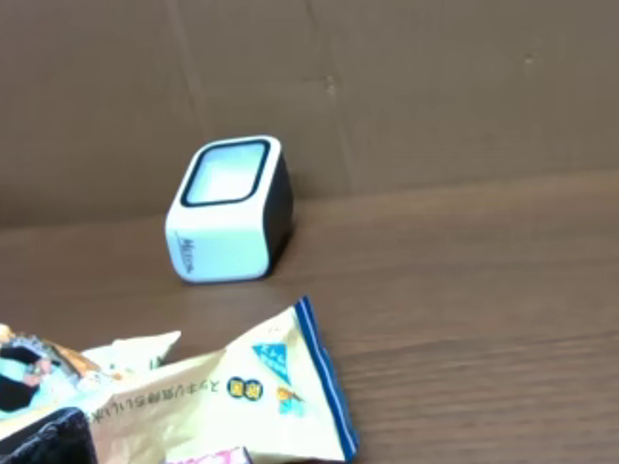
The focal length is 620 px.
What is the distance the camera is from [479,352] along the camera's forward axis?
387 mm

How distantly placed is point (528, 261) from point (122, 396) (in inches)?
12.10

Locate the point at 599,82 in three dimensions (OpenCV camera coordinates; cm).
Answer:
(27.0, -14.0, 54.4)

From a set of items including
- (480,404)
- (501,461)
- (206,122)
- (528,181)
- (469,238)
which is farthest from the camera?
(206,122)

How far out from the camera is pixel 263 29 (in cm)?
61.0

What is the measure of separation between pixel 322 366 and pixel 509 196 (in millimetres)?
303

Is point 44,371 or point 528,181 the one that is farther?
point 528,181

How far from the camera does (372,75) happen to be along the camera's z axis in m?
0.602

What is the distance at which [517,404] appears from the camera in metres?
0.338

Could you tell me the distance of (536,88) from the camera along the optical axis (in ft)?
1.847

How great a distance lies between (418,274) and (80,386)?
25.9 cm

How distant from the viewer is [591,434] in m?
0.306

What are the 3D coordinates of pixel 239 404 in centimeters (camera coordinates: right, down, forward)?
(-3.4, 8.6, 31.8)

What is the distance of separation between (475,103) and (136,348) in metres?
0.375

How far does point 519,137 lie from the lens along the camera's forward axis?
23.21 inches

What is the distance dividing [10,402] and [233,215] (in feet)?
0.777

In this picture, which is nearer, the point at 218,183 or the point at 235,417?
the point at 235,417

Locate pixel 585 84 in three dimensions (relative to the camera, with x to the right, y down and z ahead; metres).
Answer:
(0.259, -0.139, 0.548)

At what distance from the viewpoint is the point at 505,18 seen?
1.777 ft

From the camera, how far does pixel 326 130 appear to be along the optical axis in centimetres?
64.3

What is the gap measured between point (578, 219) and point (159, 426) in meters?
0.373

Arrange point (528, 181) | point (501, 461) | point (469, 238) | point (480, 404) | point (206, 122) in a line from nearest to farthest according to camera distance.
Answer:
point (501, 461) < point (480, 404) < point (469, 238) < point (528, 181) < point (206, 122)
